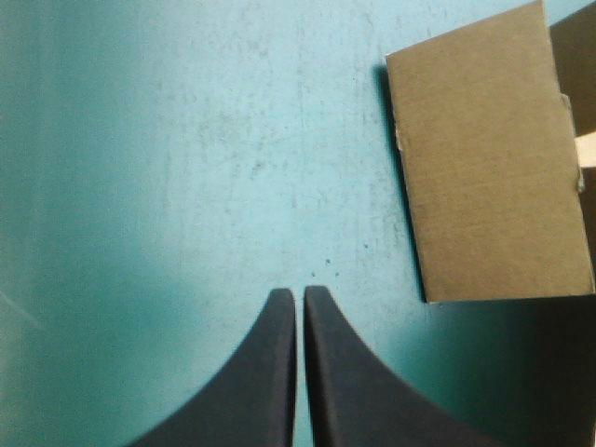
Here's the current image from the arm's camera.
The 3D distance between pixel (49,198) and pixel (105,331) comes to 7.8cm.
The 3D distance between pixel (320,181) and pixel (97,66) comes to 15.2cm.
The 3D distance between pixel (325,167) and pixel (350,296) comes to 8.8cm.
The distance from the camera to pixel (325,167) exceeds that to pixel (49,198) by 5.8cm.
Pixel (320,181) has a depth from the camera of 30.8cm.
